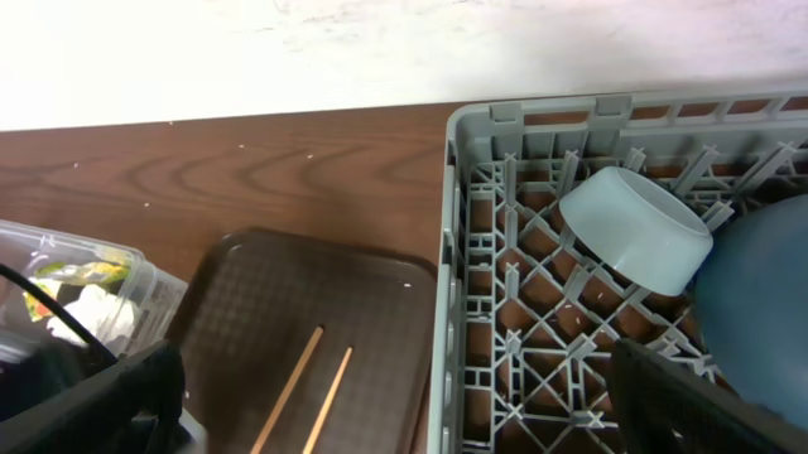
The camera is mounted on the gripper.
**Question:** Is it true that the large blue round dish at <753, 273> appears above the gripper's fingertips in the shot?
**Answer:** Yes.

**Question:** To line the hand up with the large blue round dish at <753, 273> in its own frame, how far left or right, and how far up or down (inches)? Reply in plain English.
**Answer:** The sideways and vertical offset from the gripper's axis to the large blue round dish at <753, 273> is 10 inches to the right and 3 inches down.

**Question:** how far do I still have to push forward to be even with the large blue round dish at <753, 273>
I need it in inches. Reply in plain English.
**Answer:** Projected onto the approach axis, the distance from the fingertips to the large blue round dish at <753, 273> comes to 7 inches.

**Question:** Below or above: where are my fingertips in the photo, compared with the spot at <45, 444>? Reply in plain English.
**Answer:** The fingertips appear above the spot at <45, 444> in the photo.

